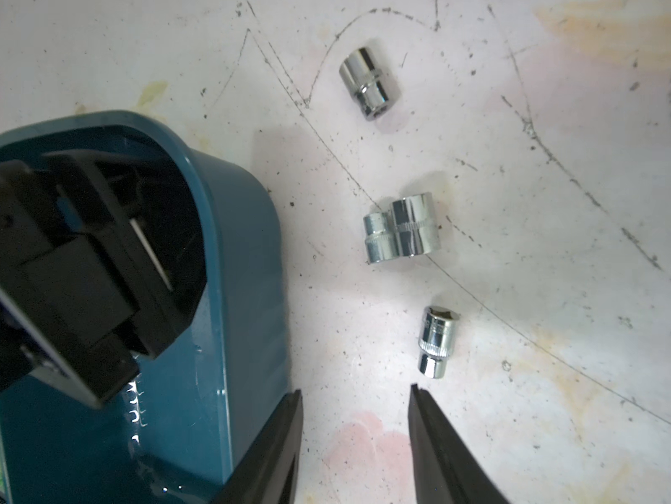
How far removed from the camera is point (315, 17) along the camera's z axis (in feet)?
0.486

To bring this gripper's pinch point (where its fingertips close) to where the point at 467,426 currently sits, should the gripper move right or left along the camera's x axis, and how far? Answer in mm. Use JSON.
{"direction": "right", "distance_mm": 63}

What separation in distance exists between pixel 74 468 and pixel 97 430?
23 millimetres

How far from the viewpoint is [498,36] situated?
0.120m

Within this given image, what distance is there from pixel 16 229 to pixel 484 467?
203 millimetres

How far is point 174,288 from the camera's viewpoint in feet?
0.373

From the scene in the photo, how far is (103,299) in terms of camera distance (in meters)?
0.092

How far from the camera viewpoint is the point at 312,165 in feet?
0.519

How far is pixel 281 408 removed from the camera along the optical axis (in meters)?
0.085

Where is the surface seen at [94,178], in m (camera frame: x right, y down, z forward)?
(-0.073, -0.021, 0.090)

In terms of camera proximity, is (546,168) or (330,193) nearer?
(546,168)

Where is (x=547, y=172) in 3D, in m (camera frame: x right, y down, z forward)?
(0.094, -0.033, 0.119)

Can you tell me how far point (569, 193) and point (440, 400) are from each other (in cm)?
11.2

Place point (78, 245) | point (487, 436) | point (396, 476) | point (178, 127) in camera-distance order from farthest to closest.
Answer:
1. point (178, 127)
2. point (396, 476)
3. point (487, 436)
4. point (78, 245)

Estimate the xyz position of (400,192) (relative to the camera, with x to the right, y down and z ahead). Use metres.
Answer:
(0.034, -0.028, 0.143)

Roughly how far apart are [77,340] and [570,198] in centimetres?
18.6

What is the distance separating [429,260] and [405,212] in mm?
31

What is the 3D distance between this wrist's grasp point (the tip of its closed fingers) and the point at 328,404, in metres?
0.085

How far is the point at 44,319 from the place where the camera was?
8.1cm

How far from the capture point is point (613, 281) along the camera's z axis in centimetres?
11.4

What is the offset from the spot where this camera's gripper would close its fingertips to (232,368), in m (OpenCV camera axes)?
(-0.046, -0.007, 0.017)

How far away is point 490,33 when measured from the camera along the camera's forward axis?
120mm

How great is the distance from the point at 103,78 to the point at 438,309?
268mm

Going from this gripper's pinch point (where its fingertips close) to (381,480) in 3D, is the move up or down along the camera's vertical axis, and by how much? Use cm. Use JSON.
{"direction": "down", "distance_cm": 7.5}

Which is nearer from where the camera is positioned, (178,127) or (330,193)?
(330,193)

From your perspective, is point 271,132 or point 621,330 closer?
point 621,330

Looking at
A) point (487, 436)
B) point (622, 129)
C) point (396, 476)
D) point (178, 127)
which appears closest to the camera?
point (622, 129)
